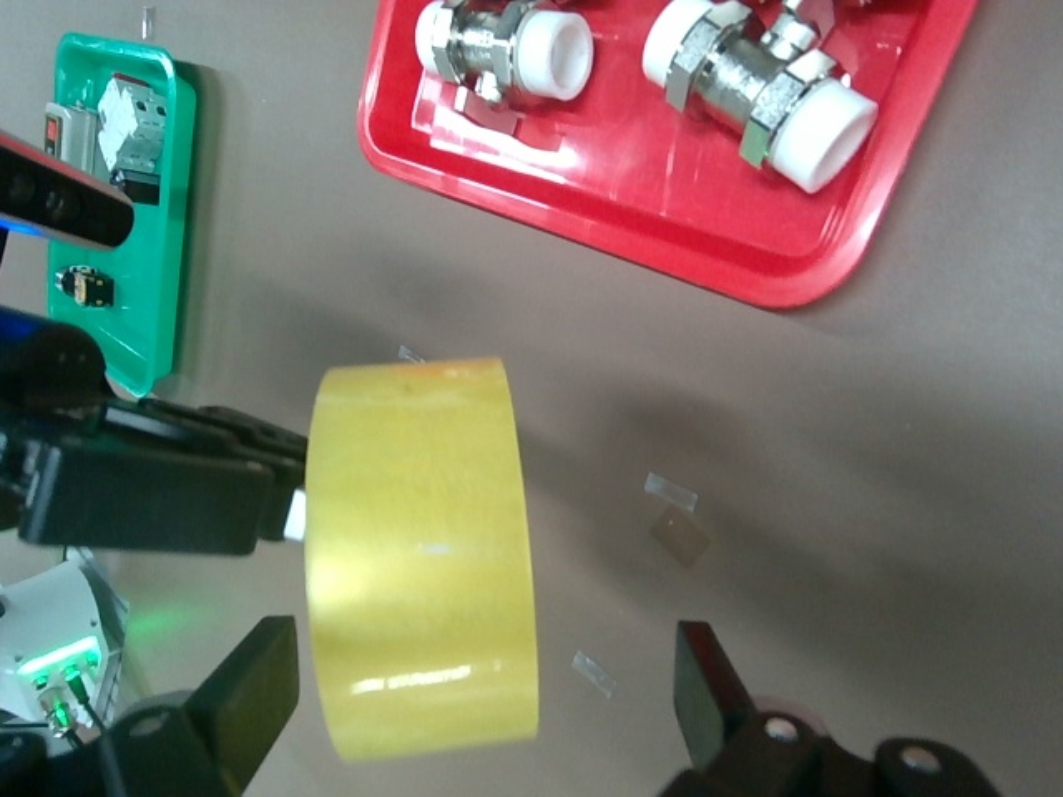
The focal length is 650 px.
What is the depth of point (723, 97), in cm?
27.4
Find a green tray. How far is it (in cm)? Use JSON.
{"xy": [135, 331], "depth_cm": 68.5}
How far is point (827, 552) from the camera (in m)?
0.309
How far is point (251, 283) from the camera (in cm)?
56.3
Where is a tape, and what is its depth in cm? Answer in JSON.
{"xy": [419, 560], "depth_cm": 15.5}
